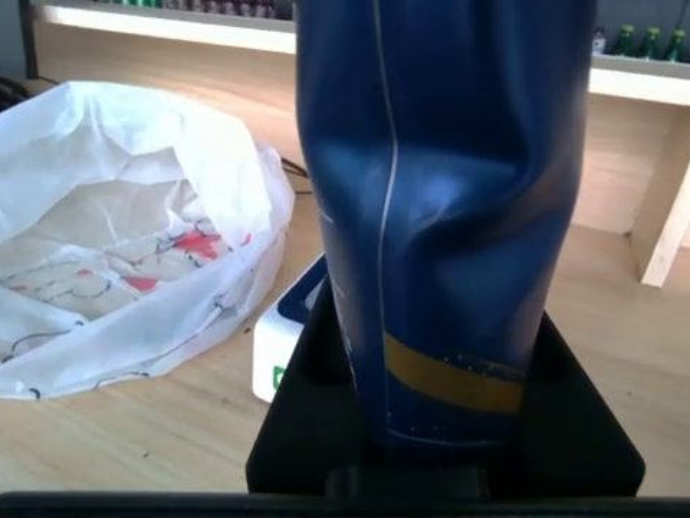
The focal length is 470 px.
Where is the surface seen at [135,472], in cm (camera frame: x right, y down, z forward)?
(-10.8, 11.1, 25.4)

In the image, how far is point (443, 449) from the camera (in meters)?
0.069

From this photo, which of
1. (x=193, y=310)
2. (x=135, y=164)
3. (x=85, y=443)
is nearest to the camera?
(x=85, y=443)

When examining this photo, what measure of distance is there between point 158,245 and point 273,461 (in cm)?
42.1

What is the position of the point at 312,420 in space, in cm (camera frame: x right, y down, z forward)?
(-0.5, 2.5, 7.4)

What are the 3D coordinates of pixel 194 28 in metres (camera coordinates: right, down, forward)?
(-0.155, -0.238, 0.503)

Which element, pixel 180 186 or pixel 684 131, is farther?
pixel 180 186

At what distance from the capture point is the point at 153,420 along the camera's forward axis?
0.282 m

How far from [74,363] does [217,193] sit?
0.216 meters

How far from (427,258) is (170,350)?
11.38 inches

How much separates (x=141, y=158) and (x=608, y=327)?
462 mm

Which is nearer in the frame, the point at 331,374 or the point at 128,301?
the point at 331,374

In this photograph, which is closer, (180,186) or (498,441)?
(498,441)

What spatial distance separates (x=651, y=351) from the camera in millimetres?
332

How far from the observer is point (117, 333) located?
0.994 ft

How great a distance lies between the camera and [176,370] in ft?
1.036

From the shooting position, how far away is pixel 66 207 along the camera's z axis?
0.485 metres

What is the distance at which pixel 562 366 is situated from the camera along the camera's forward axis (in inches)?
3.22

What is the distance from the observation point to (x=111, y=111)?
0.471 metres

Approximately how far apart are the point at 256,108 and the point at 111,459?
1.590 feet

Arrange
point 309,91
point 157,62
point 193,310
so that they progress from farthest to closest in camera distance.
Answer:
point 157,62 > point 193,310 > point 309,91

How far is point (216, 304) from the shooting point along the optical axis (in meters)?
0.335

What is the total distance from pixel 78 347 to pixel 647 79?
1.415 feet
